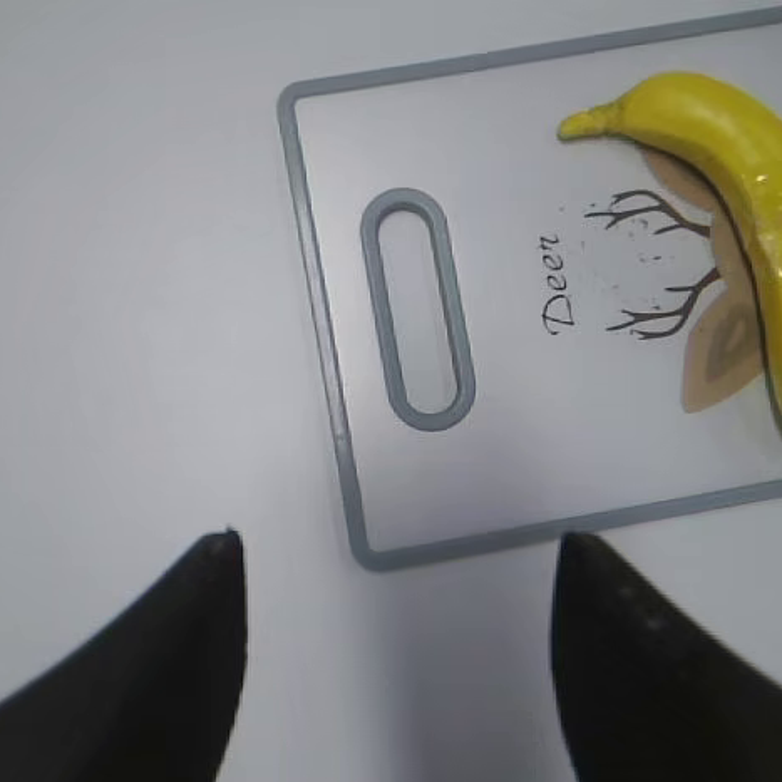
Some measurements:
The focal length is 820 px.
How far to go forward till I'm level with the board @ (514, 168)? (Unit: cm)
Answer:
29.1 centimetres forward.
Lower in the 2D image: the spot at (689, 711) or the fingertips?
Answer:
In the 2D image, the spot at (689, 711) appears lower than the fingertips.
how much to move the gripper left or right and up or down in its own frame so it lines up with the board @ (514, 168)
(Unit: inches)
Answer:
It's 2.2 inches right and 1.2 inches up.
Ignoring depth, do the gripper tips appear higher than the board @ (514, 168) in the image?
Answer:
No.
